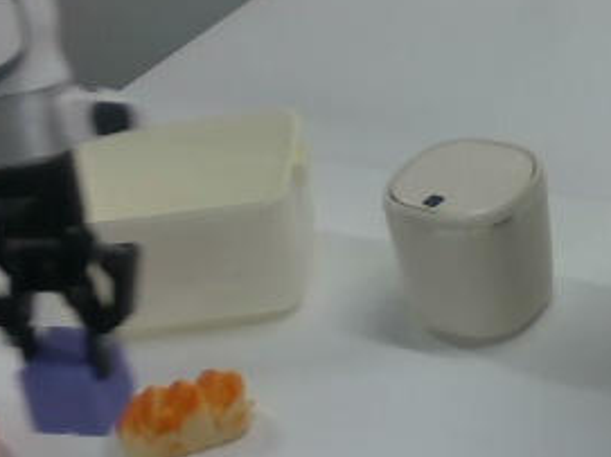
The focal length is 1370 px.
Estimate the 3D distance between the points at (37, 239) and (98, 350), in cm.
9.5
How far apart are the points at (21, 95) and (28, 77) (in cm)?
1.3
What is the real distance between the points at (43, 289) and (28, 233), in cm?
5.9
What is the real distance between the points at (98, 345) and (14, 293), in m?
0.071
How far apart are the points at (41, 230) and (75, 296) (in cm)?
5.8
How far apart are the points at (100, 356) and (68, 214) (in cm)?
11.5
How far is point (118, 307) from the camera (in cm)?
100.4
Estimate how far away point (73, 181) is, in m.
0.986
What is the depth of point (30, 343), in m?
1.043
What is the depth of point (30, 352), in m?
1.043
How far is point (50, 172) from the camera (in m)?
0.965
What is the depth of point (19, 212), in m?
0.962
